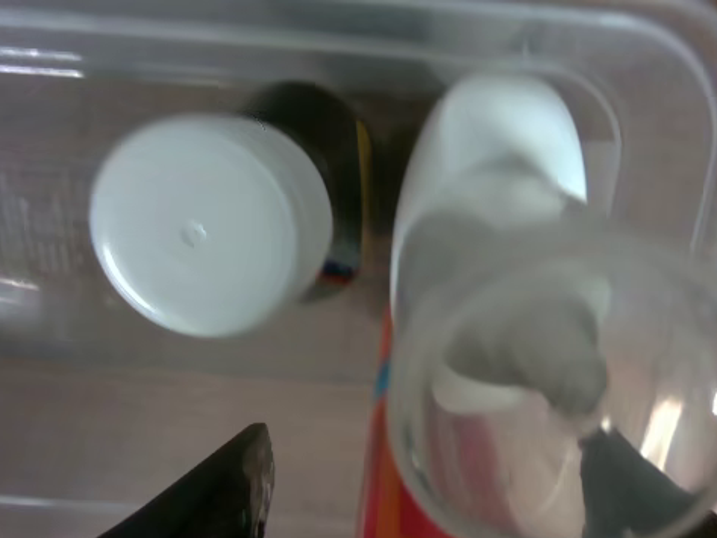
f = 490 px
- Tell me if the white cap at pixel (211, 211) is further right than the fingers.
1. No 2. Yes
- 1. No
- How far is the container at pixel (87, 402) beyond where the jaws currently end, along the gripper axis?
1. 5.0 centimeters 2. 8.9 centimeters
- 2. 8.9 centimeters
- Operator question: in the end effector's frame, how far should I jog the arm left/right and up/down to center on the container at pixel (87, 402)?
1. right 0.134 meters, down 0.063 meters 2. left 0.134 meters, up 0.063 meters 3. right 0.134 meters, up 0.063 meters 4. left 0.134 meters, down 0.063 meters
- 4. left 0.134 meters, down 0.063 meters
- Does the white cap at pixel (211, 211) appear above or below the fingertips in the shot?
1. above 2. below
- 1. above
